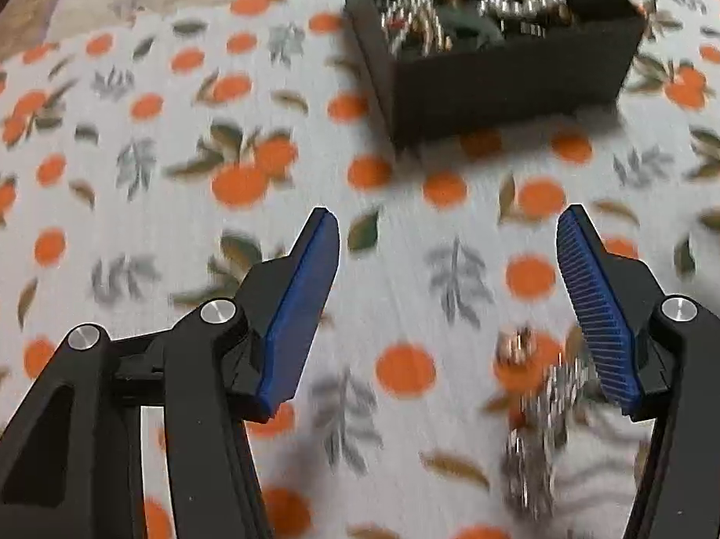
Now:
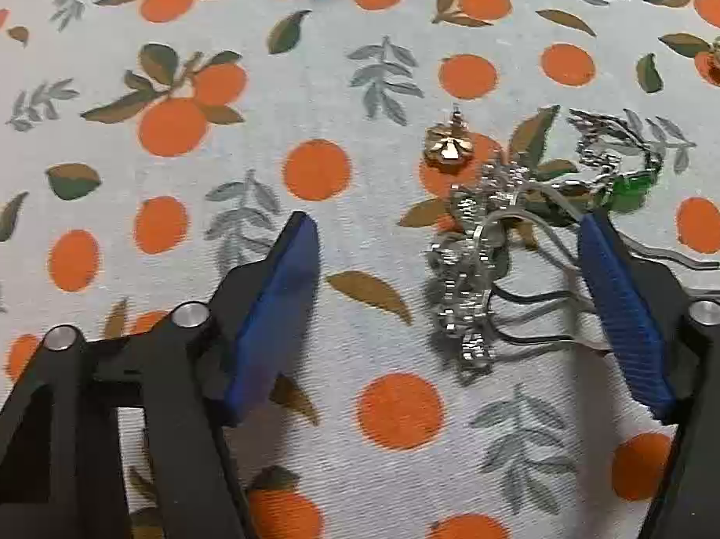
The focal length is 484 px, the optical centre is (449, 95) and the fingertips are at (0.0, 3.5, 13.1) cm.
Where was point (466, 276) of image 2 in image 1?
[531, 450]
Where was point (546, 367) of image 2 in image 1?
[593, 515]
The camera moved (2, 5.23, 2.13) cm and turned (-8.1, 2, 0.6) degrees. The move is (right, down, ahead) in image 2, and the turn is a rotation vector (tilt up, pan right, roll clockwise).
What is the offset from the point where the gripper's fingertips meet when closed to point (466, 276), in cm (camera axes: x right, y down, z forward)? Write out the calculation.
Match in image 1: (531, 450)
Lens distortion: too large to triangulate
Depth by eye ≈ 11.6 cm
Right of the camera ≈ 0.4 cm
Down from the camera ≈ 4.6 cm
Offset = (right, down, depth) − fingertips = (0.4, 4.6, 11.6) − (0.0, 3.5, 13.1) = (0.4, 1.1, -1.5) cm
Is that point where the fingertips would close? yes
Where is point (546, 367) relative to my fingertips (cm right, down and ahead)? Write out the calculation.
Match in image 1: (593, 515)
Lens distortion: too large to triangulate
Depth by eye ≈ 11.1 cm
Right of the camera ≈ 2.5 cm
Down from the camera ≈ 7.1 cm
Offset = (right, down, depth) − fingertips = (2.5, 7.1, 11.1) − (0.0, 3.5, 13.1) = (2.5, 3.6, -2.0) cm
Is that point where the fingertips would close? no
